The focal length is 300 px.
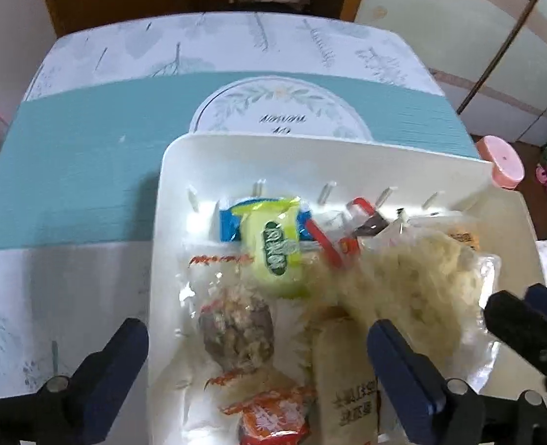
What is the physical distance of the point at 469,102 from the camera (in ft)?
3.924

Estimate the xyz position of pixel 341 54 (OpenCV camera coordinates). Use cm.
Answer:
(10.8, -26.1, 41.1)

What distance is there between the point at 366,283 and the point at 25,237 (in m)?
0.306

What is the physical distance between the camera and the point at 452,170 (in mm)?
237

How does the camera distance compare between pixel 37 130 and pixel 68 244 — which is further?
pixel 37 130

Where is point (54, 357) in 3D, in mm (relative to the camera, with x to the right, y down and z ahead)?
(-182, 111, 185)

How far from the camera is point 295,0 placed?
36.63 inches

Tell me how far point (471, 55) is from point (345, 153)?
49.53 inches

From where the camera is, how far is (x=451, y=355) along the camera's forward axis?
16.2cm

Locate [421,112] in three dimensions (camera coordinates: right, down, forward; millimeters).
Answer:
(214, -160, 379)

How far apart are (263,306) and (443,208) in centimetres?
23.1

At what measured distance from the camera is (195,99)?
1.060ft

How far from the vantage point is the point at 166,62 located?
0.351 m

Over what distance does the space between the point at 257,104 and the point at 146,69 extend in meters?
0.166

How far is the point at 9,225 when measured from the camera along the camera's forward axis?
0.739 ft

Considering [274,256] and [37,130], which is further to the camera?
[37,130]

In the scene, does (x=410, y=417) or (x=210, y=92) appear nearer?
(x=410, y=417)

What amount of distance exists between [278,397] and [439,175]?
22.5 centimetres

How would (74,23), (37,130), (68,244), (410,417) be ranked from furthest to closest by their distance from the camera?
(74,23) > (37,130) > (68,244) > (410,417)

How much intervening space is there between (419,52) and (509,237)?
104.0cm

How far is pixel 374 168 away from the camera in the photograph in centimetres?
23.4

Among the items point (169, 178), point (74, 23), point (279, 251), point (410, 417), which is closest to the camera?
point (410, 417)

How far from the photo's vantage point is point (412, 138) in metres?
0.349
